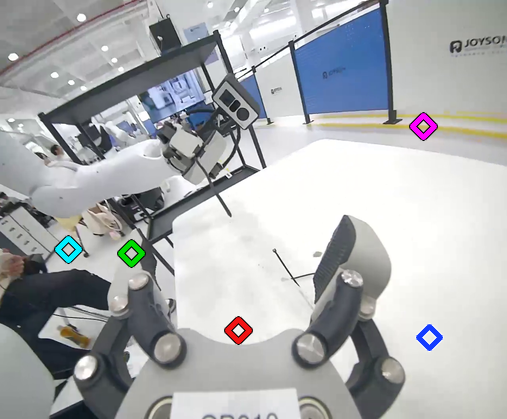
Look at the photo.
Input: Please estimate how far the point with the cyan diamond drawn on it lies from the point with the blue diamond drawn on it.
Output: Somewhere around 2.59 meters.
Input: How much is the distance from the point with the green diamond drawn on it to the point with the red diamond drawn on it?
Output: That's roughly 0.22 meters.
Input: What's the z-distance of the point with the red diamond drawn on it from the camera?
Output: Approximately 0.25 meters.
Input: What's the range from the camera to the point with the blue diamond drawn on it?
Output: I'd say 0.17 meters.
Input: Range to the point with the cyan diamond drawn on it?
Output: It's 1.85 meters away.
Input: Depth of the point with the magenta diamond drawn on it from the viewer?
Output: About 1.27 meters.
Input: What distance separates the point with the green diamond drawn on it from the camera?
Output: About 0.10 meters from the camera.
